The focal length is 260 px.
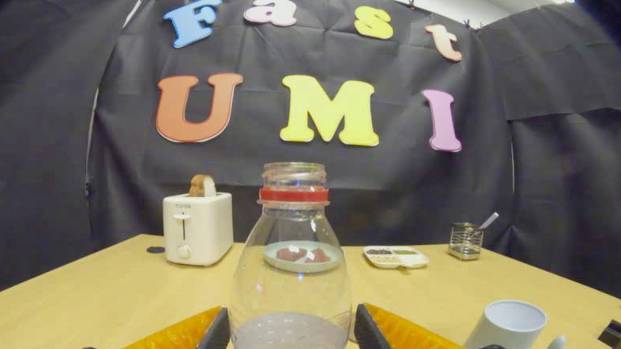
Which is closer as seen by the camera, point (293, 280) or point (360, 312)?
point (293, 280)

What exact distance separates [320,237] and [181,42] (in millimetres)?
1143

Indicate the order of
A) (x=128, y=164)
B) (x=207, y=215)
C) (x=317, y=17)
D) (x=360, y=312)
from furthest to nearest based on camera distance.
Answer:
(x=317, y=17) > (x=128, y=164) > (x=207, y=215) > (x=360, y=312)

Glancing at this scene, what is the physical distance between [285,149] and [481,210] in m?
0.854

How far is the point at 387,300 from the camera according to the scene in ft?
1.166

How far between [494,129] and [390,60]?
1.991 ft

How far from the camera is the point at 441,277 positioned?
44.1cm

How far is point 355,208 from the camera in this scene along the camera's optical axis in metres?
0.840

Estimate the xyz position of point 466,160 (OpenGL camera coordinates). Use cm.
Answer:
(65.0, 8.9, -95.4)

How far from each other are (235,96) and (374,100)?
1.648 feet

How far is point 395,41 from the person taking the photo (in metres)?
1.013

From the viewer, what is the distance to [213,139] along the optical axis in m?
0.814

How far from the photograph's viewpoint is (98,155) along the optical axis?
0.737 metres

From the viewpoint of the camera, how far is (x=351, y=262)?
55.3cm

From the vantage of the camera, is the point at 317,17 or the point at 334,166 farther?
the point at 317,17

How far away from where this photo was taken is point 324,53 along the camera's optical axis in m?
0.942

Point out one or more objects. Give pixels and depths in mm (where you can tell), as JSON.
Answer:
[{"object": "wooden table", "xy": [93, 304], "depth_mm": 231}, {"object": "small divided dish", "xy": [395, 257], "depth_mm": 562}, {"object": "white toaster", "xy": [196, 229], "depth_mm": 475}, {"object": "white cup", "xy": [512, 327]}, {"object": "wire holder", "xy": [464, 240]}, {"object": "pale plate", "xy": [300, 255], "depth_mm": 109}]

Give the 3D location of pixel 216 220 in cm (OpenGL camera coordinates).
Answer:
(-19.7, -10.8, -51.5)
